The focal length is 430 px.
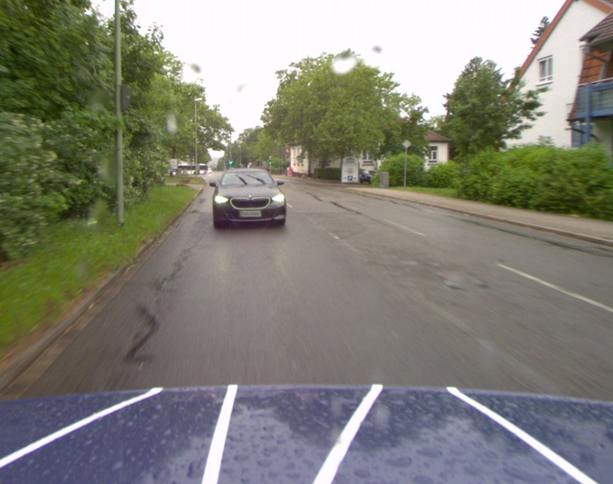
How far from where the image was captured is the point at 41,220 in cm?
655

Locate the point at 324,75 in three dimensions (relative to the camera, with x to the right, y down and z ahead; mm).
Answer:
(1492, -15587, 39026)

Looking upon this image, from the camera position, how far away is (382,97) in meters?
39.9

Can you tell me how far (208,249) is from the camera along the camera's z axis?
868 centimetres

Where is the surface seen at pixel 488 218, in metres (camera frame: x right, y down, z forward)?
(5.33, -0.84, 14.25)

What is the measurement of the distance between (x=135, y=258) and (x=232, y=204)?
440cm

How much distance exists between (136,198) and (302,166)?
51.7m

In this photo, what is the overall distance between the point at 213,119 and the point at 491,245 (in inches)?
1961

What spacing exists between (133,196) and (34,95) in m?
4.85

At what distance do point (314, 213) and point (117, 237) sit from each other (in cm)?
797

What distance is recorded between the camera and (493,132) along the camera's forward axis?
20.0m

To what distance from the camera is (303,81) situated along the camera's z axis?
1627 inches

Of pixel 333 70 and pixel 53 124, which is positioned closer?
pixel 53 124

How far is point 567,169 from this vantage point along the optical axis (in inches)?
569

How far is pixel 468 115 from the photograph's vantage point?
20.7 m

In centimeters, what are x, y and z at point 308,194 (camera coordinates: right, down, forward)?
(-13, -281, 2495)

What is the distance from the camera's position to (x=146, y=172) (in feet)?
42.8

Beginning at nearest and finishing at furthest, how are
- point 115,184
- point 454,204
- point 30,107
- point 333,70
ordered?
point 30,107
point 115,184
point 454,204
point 333,70

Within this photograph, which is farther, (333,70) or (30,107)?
(333,70)

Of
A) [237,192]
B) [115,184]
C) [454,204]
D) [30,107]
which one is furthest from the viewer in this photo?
[454,204]

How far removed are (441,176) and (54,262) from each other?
28034mm

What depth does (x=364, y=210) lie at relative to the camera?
16.8 metres
